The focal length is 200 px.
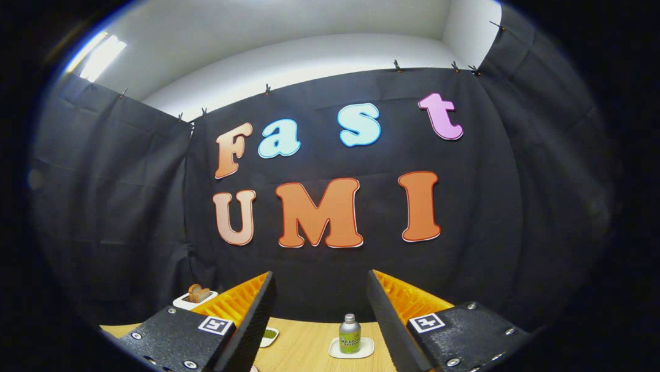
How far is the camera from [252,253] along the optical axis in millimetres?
828

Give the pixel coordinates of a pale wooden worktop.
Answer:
[304, 368]

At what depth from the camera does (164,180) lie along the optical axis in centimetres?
91.7

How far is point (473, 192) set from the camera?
0.664 metres

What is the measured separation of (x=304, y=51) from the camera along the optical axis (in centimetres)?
114.5

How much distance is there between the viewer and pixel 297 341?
48.7cm

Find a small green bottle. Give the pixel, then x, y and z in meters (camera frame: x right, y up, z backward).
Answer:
(349, 332), at (0.056, -0.433, -0.384)

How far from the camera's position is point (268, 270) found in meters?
0.793

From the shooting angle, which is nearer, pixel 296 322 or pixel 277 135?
pixel 296 322

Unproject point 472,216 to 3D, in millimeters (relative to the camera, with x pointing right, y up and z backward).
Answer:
(570, -135, -650)

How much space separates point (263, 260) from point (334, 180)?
515 mm

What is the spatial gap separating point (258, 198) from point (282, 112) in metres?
0.505

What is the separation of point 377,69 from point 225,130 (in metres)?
0.940

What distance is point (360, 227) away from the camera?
732 mm

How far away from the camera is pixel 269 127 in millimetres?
929

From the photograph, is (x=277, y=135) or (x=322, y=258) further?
(x=277, y=135)

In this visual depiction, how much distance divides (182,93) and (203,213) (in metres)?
1.459

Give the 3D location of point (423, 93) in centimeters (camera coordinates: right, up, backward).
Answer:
(44.6, 49.9, -78.3)

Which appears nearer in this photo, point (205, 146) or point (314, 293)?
point (314, 293)
